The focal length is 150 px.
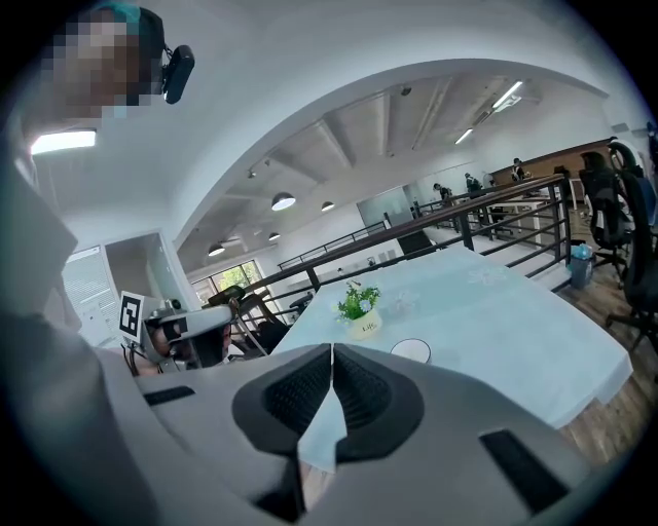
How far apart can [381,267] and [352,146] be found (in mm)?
5648

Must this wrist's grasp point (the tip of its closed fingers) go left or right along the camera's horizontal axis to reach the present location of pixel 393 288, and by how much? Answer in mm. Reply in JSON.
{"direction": "right", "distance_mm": 341}

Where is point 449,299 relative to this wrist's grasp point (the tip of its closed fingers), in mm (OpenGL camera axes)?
(463, -83, -396)

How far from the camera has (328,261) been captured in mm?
1464

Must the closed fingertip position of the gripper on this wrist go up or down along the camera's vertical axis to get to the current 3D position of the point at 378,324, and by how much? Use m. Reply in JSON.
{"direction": "down", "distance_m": 0.162}

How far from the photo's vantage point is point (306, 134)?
3413 millimetres

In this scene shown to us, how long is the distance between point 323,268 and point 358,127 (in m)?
5.707

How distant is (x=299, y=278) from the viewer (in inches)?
282.33

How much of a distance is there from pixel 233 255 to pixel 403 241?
23.998 ft

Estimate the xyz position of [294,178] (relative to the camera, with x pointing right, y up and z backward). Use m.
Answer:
(-1.326, 3.149, -5.187)

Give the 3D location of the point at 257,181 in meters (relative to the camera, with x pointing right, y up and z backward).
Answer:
(-2.324, 2.631, -4.322)

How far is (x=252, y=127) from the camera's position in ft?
4.024

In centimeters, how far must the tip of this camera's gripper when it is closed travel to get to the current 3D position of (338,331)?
56.4

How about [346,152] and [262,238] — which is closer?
[346,152]

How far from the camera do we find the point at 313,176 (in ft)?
18.789

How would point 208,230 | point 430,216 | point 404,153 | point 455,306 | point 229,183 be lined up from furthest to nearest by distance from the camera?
point 404,153, point 208,230, point 229,183, point 430,216, point 455,306

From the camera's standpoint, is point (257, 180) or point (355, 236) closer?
point (257, 180)

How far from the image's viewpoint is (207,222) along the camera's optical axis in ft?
15.420

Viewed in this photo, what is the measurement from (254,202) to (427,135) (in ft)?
23.798

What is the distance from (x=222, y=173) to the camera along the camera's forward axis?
4.781 ft

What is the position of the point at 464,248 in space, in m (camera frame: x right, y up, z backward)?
(0.878, 0.105, -0.834)

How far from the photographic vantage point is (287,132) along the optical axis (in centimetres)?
127.9

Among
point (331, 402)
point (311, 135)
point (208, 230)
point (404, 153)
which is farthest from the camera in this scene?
point (404, 153)

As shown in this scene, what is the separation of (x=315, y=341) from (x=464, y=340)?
1.738ft

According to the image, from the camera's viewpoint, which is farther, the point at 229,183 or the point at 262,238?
the point at 262,238

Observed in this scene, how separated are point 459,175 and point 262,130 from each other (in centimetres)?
822.6

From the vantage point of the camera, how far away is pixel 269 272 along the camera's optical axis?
7937 millimetres
